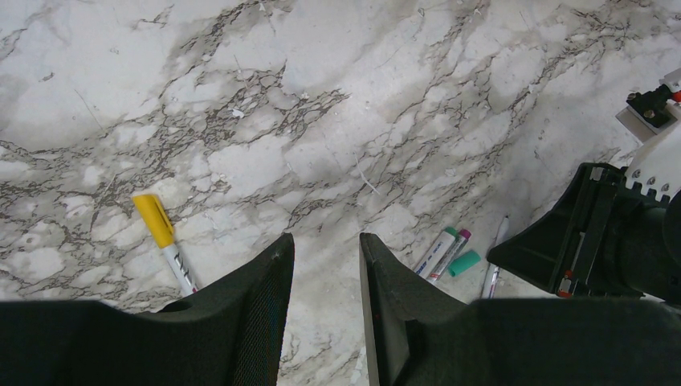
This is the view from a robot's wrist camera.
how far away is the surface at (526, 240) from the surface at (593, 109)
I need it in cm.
17.9
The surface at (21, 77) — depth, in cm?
23.4
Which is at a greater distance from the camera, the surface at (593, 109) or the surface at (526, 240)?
surface at (593, 109)
